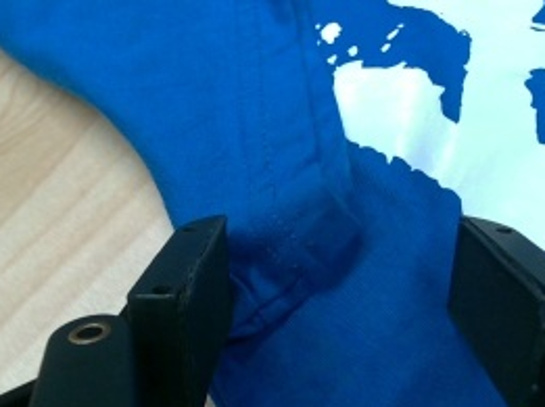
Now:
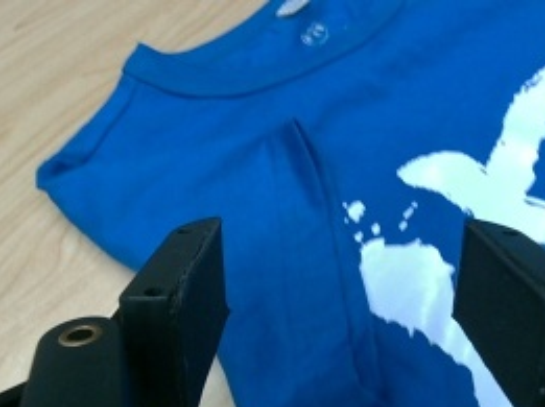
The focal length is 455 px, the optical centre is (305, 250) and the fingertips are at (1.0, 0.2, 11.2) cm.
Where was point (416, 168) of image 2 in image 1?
out of view
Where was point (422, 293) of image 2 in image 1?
[402, 119]
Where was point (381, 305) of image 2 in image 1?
[355, 131]
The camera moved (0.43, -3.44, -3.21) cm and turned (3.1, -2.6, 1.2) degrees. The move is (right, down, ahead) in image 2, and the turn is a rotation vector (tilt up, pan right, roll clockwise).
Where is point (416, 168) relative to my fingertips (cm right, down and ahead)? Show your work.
Same point in image 1: out of view, so can't triangulate
Depth ≈ 17.4 cm
Right of the camera = (x - centre x) × depth / focal length = (416 - 305) × 17.4 / 455 = 4.2 cm
Down from the camera = (y - centre y) × depth / focal length = (168 - 250) × 17.4 / 455 = -3.1 cm
From the fingertips = (right, down, depth) - fingertips = (4.2, -3.1, 17.4) - (1.0, 0.2, 11.2) = (3.2, -3.3, 6.2) cm
Would the fingertips close on that exact spot? no
